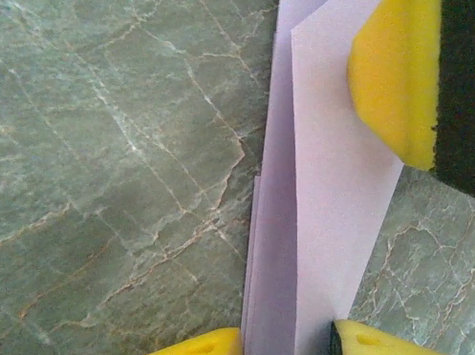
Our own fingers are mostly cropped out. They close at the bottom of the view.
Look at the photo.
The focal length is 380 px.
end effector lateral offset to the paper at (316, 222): 0.007 m to the right
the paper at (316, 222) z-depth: 0.103 m
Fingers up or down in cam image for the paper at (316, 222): up
